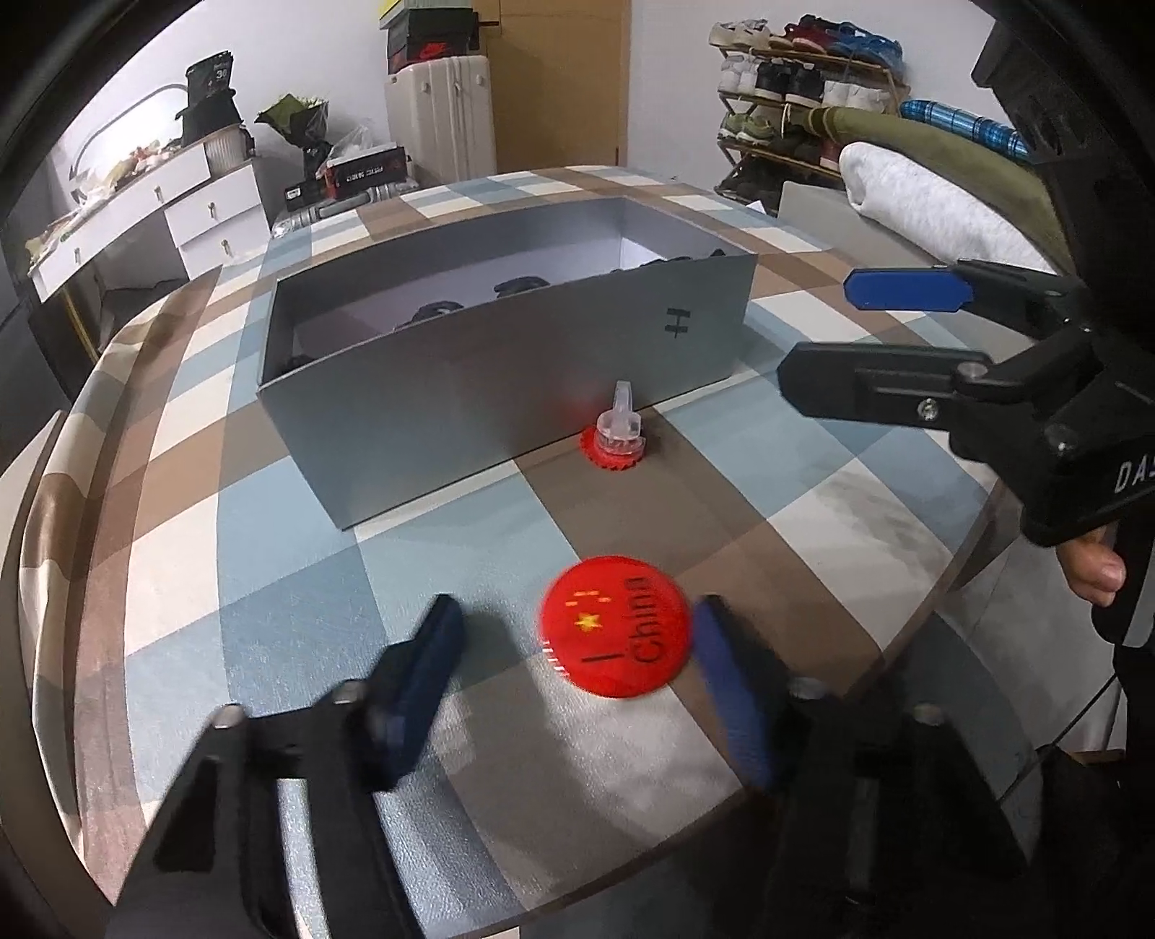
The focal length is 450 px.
Input: Someone facing the camera is told to glance toward the grey box located at (395,412). With 12 o'clock straight ahead, should they glance nearer 3 o'clock or 9 o'clock?
Output: 3 o'clock
Input: Would a sticker reading 'bigger of the pair' be misplaced if it went on the grey box located at (395,412) rather than the round red badge located at (615,620)?
Output: no
Input: Which would you need a smaller bag to carry, the grey box located at (395,412) or the round red badge located at (615,620)?
Output: the round red badge
